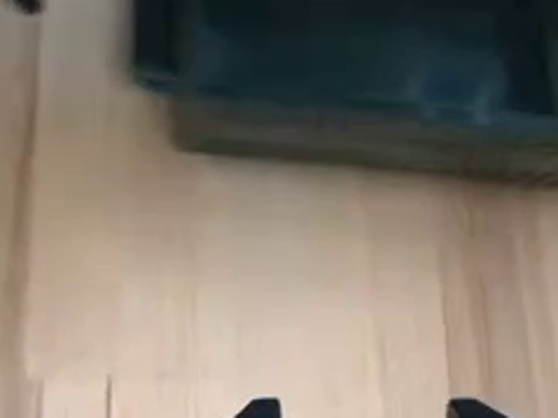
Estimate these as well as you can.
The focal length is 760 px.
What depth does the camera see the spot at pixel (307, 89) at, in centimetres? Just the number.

23.6

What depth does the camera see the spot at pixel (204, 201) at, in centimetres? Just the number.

21.6

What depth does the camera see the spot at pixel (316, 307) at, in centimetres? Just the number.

21.0

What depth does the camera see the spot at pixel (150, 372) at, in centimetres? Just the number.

19.4

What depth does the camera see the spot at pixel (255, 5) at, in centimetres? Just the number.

24.5

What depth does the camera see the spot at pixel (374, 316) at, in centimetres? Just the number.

21.2

